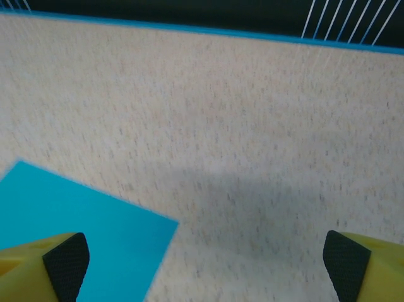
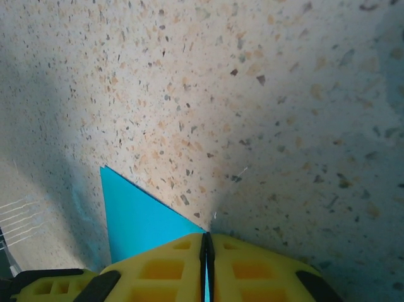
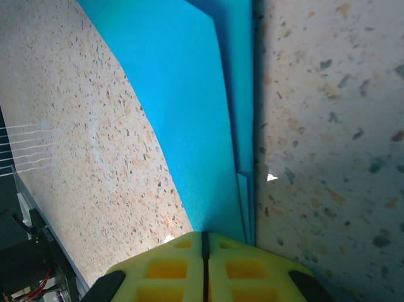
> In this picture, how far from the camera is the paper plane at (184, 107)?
8 centimeters
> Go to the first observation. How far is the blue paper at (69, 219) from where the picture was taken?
23 centimeters
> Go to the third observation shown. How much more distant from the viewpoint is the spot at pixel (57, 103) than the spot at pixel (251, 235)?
12 centimeters
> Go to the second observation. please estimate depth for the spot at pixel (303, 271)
6 centimeters
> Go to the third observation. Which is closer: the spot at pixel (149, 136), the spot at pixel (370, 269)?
The spot at pixel (370, 269)
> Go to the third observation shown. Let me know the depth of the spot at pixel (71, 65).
16 centimeters
